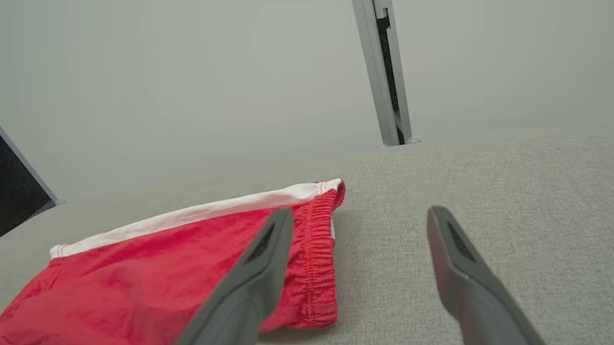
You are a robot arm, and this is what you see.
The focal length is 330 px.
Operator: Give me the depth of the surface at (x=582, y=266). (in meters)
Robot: Maybe 0.179 meters.
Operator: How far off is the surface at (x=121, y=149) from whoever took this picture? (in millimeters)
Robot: Maybe 911 millimeters.
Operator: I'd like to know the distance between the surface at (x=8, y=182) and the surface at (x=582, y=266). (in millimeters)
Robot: Roughly 2110 millimeters.
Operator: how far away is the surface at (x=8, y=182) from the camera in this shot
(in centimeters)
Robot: It's 165.2 centimeters away.
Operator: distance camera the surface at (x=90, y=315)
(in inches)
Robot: The camera is 9.6 inches from the surface at (x=90, y=315).
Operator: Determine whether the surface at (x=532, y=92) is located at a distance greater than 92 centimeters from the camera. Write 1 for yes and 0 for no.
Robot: 0
